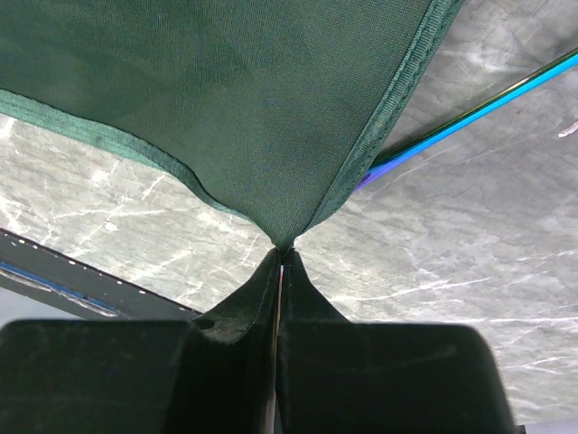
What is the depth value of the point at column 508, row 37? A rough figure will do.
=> 0.12m
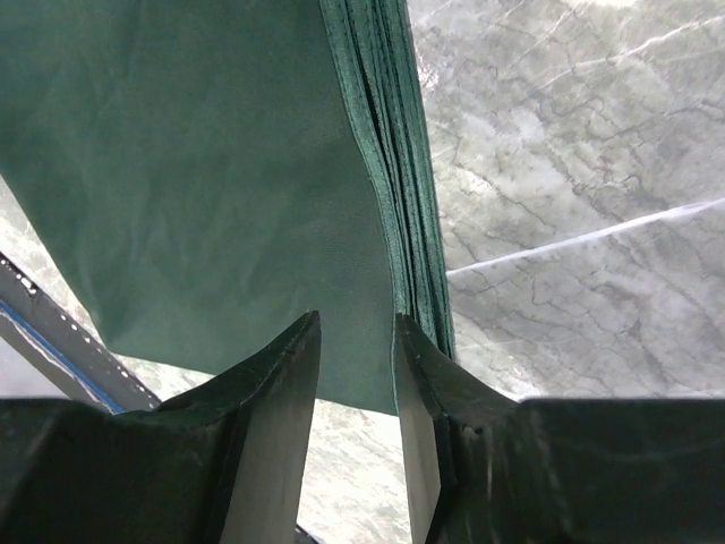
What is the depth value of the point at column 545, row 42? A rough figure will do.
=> 0.12m
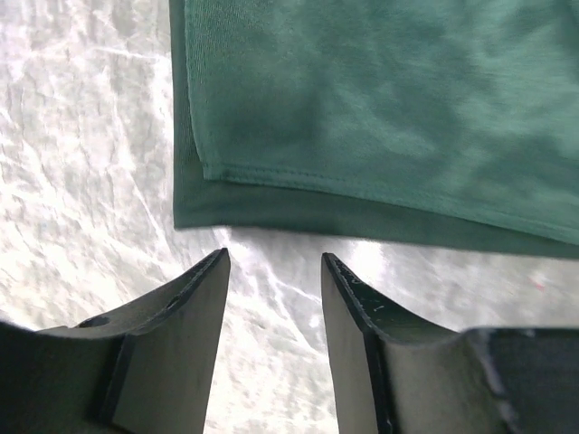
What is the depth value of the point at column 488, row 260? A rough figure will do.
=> 0.17m
